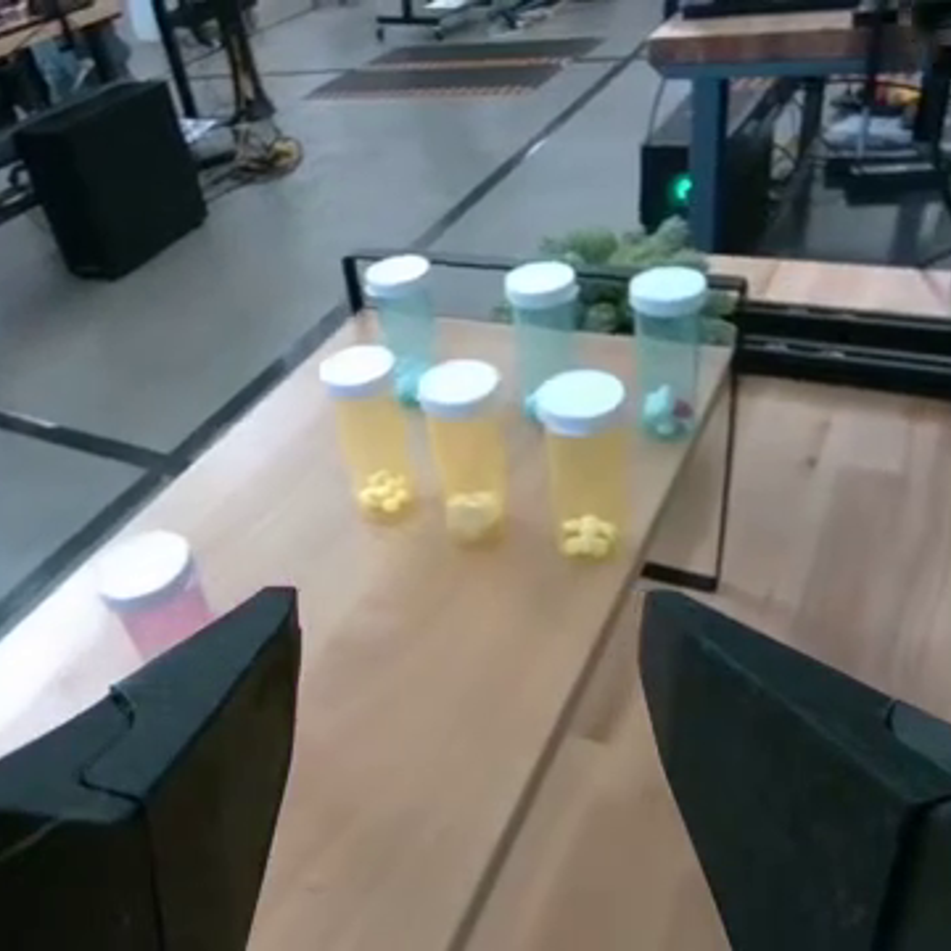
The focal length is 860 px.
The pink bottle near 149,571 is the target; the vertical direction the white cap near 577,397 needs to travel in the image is down.
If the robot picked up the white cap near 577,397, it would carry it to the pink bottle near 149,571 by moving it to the left in the frame.
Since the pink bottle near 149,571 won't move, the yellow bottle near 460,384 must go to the left in the image to meet it.
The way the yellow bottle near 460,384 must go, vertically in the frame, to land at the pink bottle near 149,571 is down.
